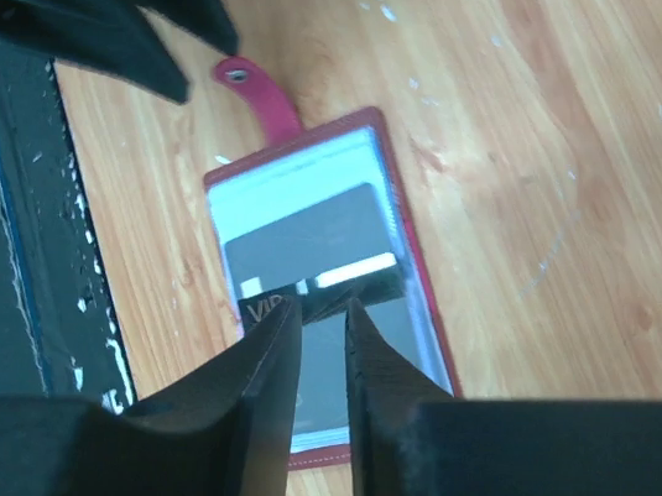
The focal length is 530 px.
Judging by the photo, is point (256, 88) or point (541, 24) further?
point (256, 88)

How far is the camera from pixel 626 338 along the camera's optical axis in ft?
0.69

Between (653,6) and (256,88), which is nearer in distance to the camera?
(653,6)

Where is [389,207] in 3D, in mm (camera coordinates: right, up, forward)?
(26, 18, 239)

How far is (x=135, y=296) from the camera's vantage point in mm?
312

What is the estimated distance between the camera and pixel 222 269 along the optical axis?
11.34 inches

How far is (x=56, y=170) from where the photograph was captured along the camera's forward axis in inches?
13.49

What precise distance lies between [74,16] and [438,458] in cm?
22.3

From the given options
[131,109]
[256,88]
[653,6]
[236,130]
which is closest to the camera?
[653,6]

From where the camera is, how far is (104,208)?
1.065ft

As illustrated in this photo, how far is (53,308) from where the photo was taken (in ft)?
1.11

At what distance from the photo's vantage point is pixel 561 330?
218mm

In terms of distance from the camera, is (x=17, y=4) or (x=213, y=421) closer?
(x=213, y=421)

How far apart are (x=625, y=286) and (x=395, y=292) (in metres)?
0.09

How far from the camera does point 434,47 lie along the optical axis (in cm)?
24.4

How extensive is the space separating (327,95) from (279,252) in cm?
8.2

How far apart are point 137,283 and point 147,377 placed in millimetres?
54

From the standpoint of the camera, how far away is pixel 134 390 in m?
0.31

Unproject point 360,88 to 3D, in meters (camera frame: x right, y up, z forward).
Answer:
(0.015, 0.078, 0.259)

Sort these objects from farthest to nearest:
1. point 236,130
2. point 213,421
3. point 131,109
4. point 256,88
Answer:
1. point 131,109
2. point 236,130
3. point 256,88
4. point 213,421

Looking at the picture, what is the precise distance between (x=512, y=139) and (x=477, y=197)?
0.03 m

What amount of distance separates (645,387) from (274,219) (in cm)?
17.5

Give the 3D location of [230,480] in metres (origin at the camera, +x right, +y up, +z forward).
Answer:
(-0.011, -0.027, 0.062)
